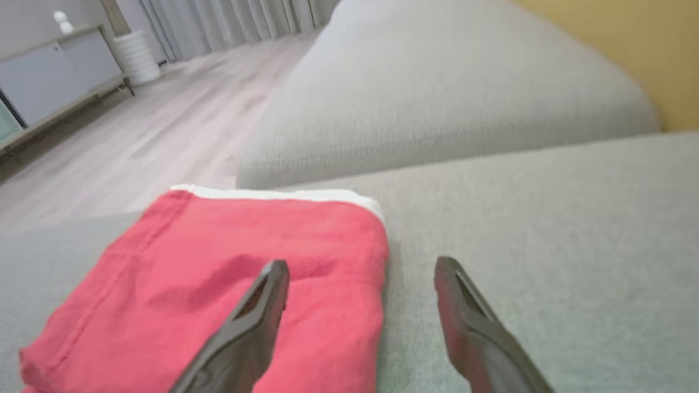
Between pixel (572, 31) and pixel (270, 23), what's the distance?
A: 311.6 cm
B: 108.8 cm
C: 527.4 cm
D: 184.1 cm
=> A
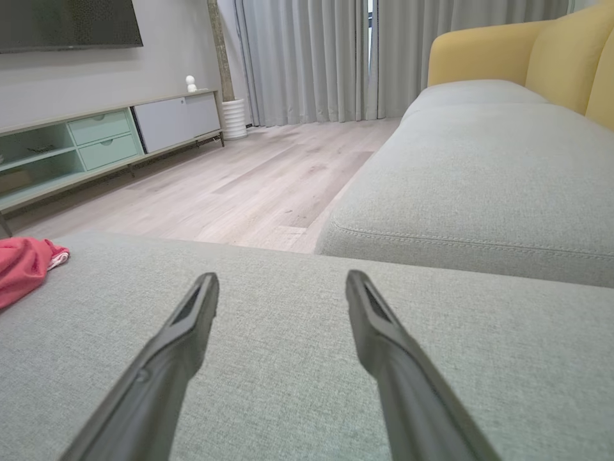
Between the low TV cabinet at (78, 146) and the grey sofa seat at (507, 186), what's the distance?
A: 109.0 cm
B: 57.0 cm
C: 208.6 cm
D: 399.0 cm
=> C
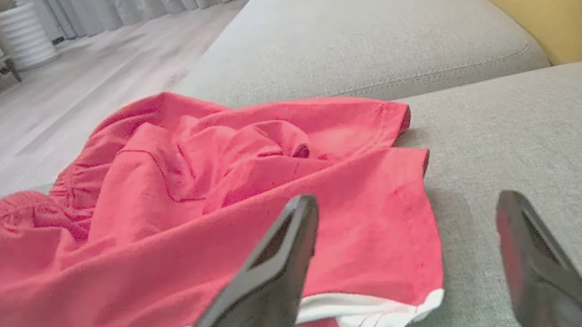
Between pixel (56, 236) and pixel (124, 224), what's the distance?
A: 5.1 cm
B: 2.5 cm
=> A
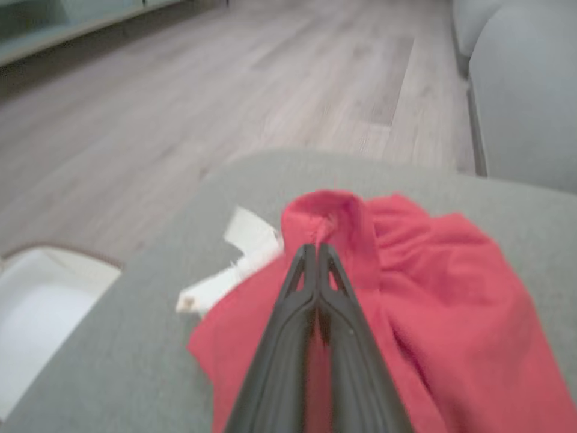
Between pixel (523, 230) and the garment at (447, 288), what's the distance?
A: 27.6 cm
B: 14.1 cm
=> B
